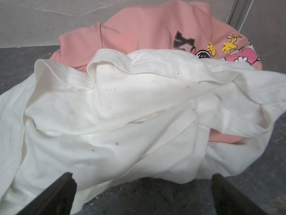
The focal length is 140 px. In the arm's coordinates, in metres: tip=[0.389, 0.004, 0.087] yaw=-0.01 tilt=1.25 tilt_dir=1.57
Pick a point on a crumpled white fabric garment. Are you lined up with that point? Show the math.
Crumpled white fabric garment: at (125, 115)
Going straight down, the gripper lands at: (142, 204)
Offset right in the picture ~ -0.015 m
Offset up in the picture ~ 0.050 m
Picture right, in the arm's axes = (cos(yaw), sin(yaw)) = (cos(-0.01), sin(-0.01)) = (1.000, -0.010)
Picture up, in the arm's axes = (-sin(yaw), cos(yaw)) = (0.010, 1.000)
Move = offset right * picture right + offset up * picture up = -0.015 * (1.000, -0.010) + 0.050 * (0.010, 1.000) = (-0.014, 0.050) m
Goal = tip + move = (0.389, 0.004) + (-0.014, 0.050) = (0.375, 0.054) m
Distance to move = sqrt((-0.014)**2 + 0.050**2) = 0.052 m
Lined up (within 0.02 m)? 0.052 >= 0.02, so no
